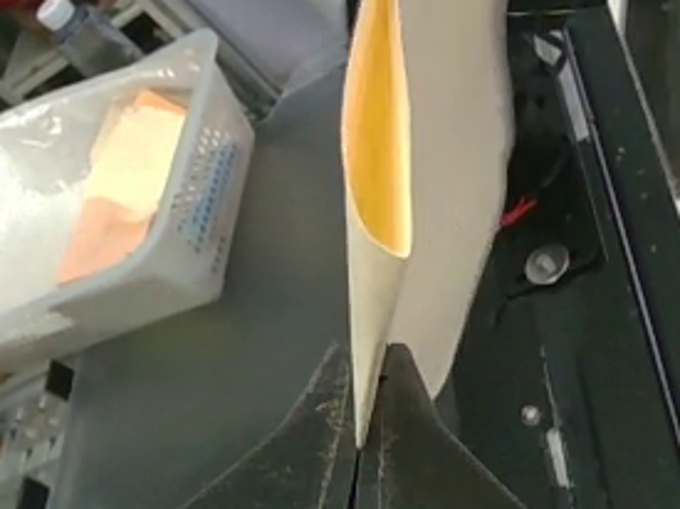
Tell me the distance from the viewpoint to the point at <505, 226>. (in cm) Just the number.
64.5
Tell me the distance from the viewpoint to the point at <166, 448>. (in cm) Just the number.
75.5
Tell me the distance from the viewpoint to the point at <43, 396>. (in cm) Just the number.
86.9
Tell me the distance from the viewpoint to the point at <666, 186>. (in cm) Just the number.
58.9
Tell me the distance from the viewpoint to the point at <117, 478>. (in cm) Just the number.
77.2
